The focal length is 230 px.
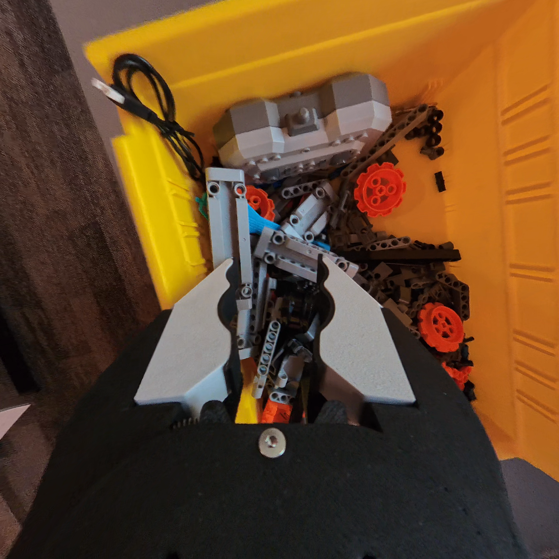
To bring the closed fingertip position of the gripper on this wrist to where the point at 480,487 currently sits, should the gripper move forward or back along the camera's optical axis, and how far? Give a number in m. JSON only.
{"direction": "back", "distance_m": 0.106}

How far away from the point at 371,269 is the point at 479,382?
0.449 ft

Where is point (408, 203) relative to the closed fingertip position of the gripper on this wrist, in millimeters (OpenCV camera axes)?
(107, -48, 41)

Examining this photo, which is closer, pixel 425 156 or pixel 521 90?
pixel 521 90

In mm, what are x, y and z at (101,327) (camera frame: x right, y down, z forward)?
(-748, 201, 984)

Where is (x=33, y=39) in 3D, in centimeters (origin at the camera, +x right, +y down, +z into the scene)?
(-84.6, -82.7, 80.8)

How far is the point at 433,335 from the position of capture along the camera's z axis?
0.182 m

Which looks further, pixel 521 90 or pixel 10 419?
pixel 10 419

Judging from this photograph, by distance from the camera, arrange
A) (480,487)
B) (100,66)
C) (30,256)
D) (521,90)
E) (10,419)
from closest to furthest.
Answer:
(480,487) < (100,66) < (521,90) < (10,419) < (30,256)

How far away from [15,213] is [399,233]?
1350 mm

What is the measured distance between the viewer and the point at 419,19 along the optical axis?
110 millimetres

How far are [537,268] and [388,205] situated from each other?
3.75 inches

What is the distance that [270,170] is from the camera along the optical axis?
152 mm

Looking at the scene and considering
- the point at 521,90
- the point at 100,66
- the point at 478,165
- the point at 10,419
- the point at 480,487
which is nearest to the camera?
the point at 480,487

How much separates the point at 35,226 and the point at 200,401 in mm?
1285

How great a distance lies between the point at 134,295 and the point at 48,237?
0.397 meters

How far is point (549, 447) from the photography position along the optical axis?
0.505 feet

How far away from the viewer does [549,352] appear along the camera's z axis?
0.465 ft

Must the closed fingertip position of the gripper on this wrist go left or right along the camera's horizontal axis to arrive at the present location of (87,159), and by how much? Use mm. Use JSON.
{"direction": "left", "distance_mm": 711}

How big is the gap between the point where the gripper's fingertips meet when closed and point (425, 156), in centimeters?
14.9

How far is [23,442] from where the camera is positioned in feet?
3.565

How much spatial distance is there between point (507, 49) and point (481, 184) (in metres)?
0.070

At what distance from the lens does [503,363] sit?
0.568 ft

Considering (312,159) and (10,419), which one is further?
(10,419)

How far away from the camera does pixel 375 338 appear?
7.9cm

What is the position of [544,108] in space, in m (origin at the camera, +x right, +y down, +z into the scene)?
(0.135, -0.087, 0.119)

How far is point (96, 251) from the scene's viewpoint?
3.047 ft
